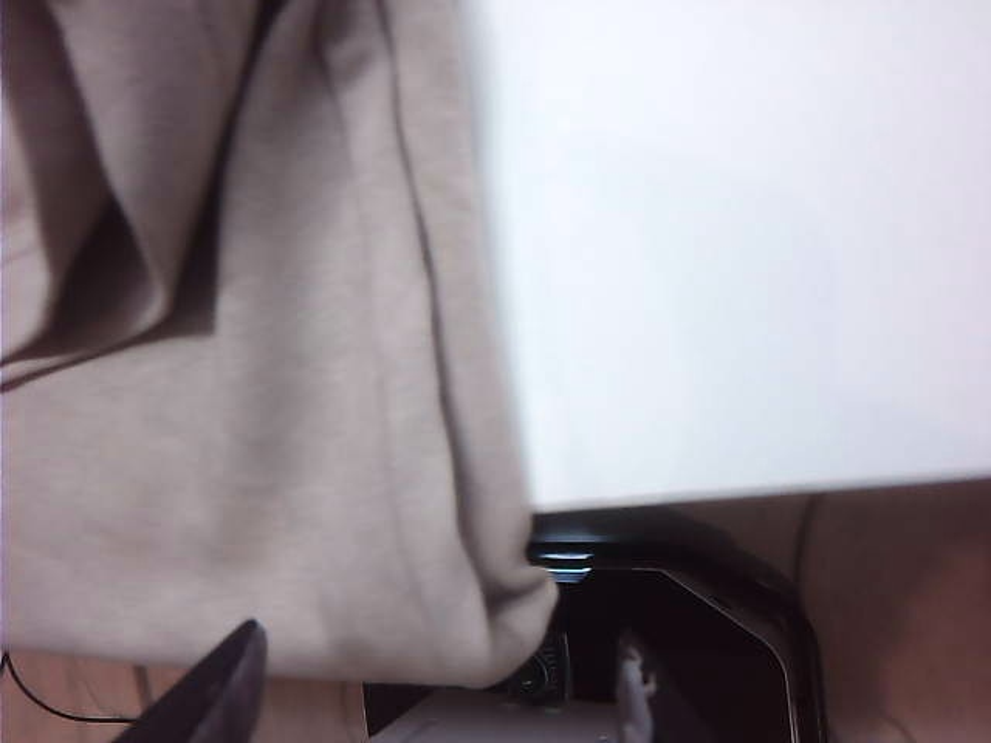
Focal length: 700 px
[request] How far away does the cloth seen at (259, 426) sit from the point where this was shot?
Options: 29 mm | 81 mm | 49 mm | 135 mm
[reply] 135 mm
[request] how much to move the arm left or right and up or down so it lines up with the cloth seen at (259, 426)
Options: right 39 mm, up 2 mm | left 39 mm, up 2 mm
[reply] left 39 mm, up 2 mm
